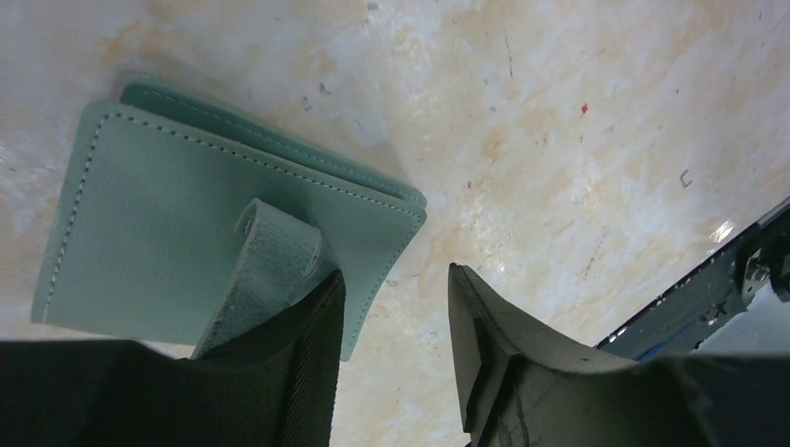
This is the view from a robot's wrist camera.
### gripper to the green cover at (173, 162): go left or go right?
left

